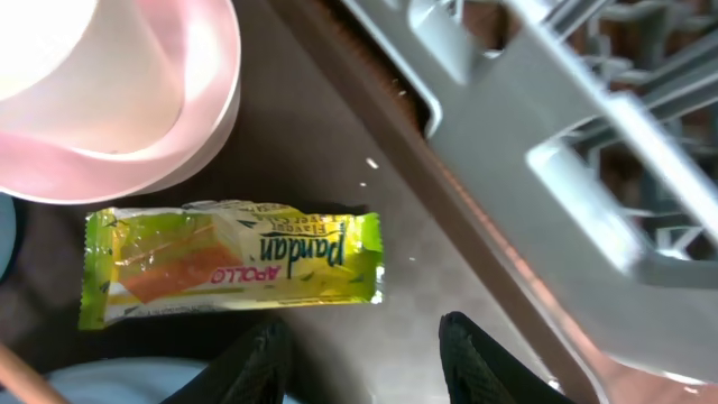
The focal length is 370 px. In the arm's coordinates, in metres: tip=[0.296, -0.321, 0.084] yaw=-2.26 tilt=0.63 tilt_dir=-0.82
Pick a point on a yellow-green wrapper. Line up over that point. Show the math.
Yellow-green wrapper: pixel (230, 254)
Where the gripper would land: (342, 301)
Error right in the image: about -0.053 m
Error up in the image: about 0.021 m
Image right, in the arm's axes = (cos(yaw), sin(yaw)) = (cos(-2.26), sin(-2.26)) = (-0.636, -0.772)
Image up, in the arm's axes = (-sin(yaw), cos(yaw)) = (0.772, -0.636)
Move = error right * image right + error up * image up = -0.053 * (-0.636, -0.772) + 0.021 * (0.772, -0.636) = (0.050, 0.028) m
Goal = tip + move = (0.296, -0.321) + (0.050, 0.028) = (0.346, -0.293) m
Length of the move = sqrt(0.050^2 + 0.028^2) = 0.057 m
Lined up to begin with (within 0.02 m)? 0.057 >= 0.02, so no
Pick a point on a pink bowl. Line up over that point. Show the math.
Pink bowl: pixel (51, 174)
Where the gripper would land: (342, 301)
Error right in the image: about -0.119 m
Error up in the image: about 0.051 m
Image right, in the arm's axes = (cos(yaw), sin(yaw)) = (cos(-2.26), sin(-2.26)) = (-0.636, -0.772)
Image up, in the arm's axes = (-sin(yaw), cos(yaw)) = (0.772, -0.636)
Move = error right * image right + error up * image up = -0.119 * (-0.636, -0.772) + 0.051 * (0.772, -0.636) = (0.115, 0.059) m
Goal = tip + move = (0.296, -0.321) + (0.115, 0.059) = (0.411, -0.262) m
Length of the move = sqrt(0.115^2 + 0.059^2) = 0.129 m
Lined up to begin with (within 0.02 m)? 0.129 >= 0.02, so no
